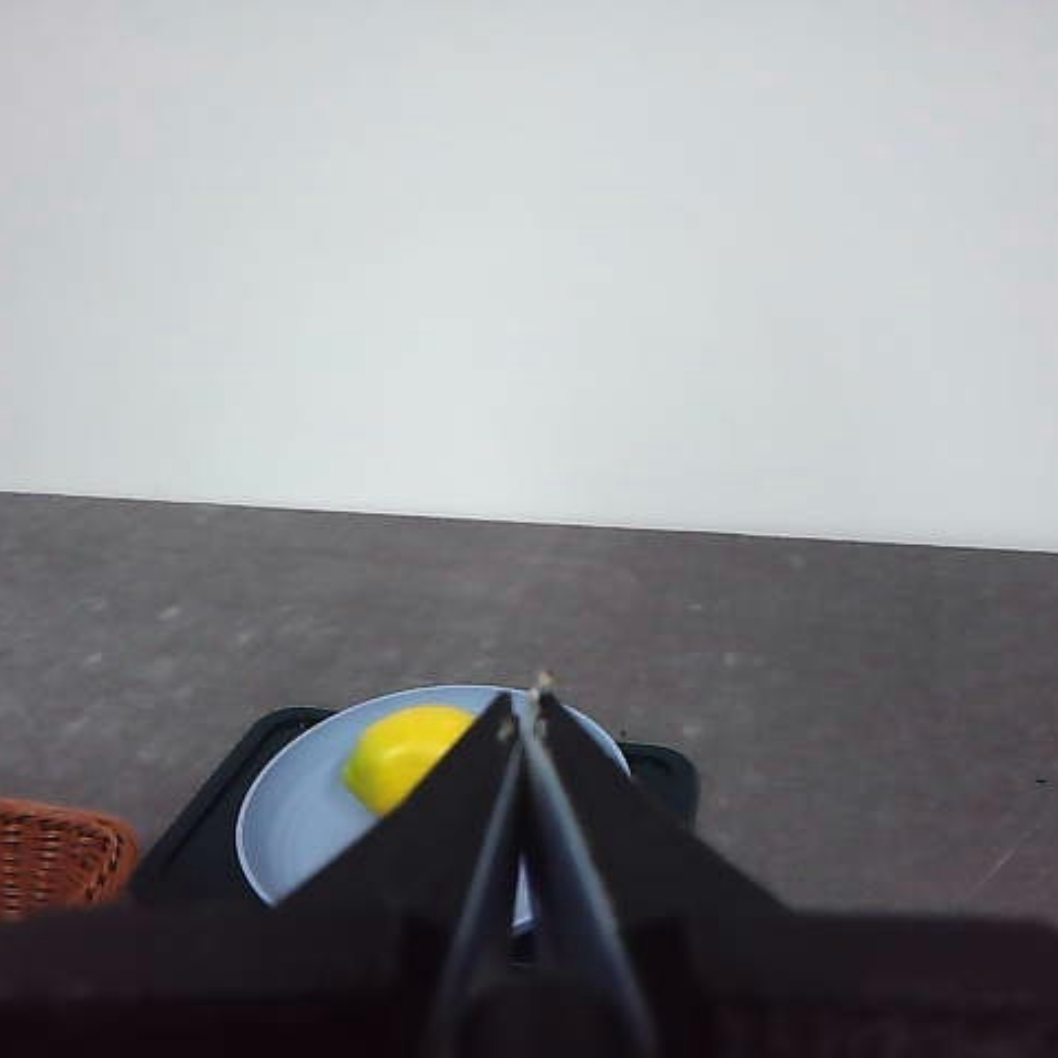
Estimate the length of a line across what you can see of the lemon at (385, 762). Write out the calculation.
Real span ≈ 6.0 cm
Edges: (357, 794), (438, 704)
Span in the image = √((438 − 357)² + (794 − 704)²) = 121 px
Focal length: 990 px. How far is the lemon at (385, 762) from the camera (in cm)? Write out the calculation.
Depth = focal length × real span / span in the image = 990 × 6.0 / 121 = 49.1 cm
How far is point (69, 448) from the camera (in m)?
0.957
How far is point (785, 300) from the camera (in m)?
0.738
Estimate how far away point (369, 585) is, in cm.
77.1
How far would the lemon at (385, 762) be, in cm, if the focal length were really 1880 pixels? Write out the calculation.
Depth = focal length × real span / span in the image = 1880 × 6.0 / 121 = 93.2 cm
